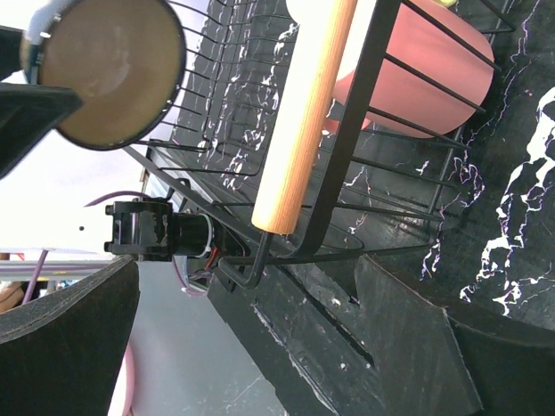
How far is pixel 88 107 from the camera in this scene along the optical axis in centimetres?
26.5

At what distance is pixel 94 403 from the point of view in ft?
0.331

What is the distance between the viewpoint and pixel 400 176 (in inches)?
13.29

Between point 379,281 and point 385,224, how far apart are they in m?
0.230

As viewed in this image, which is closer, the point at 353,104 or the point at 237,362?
the point at 353,104

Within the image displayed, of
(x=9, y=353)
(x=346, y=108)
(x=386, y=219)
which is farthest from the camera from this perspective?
(x=386, y=219)

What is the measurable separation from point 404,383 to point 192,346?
1.793 ft

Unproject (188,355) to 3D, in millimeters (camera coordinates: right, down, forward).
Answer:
(-143, 237, 608)

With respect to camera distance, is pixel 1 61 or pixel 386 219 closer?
pixel 1 61

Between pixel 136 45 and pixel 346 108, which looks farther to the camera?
pixel 136 45

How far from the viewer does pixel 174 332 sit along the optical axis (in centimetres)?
65.3

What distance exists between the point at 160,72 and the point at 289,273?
259 mm

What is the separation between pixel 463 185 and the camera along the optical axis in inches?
11.62

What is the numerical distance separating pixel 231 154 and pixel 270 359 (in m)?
0.281

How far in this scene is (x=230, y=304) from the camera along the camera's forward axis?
52.2cm

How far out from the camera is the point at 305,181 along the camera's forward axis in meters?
0.157

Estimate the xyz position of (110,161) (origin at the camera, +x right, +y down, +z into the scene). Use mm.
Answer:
(-339, -94, 763)

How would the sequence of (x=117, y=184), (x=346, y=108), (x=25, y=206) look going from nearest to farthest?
(x=346, y=108), (x=25, y=206), (x=117, y=184)

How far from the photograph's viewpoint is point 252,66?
0.530 meters

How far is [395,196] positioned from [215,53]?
1.383 ft

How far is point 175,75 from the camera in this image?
0.309m

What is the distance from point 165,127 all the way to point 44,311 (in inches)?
27.78

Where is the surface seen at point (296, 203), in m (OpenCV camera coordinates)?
(0.007, -0.002, 0.157)
